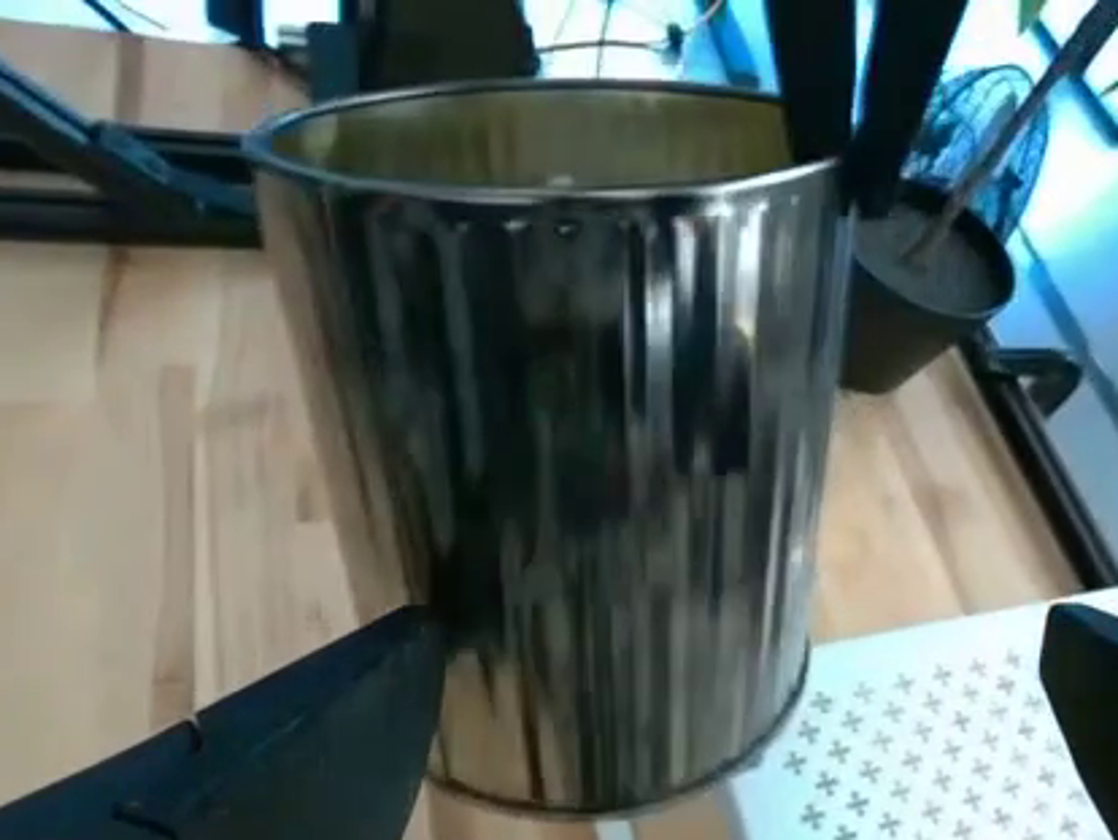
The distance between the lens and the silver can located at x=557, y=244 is 8.5 centimetres.
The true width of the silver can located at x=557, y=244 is 6.6 centimetres.
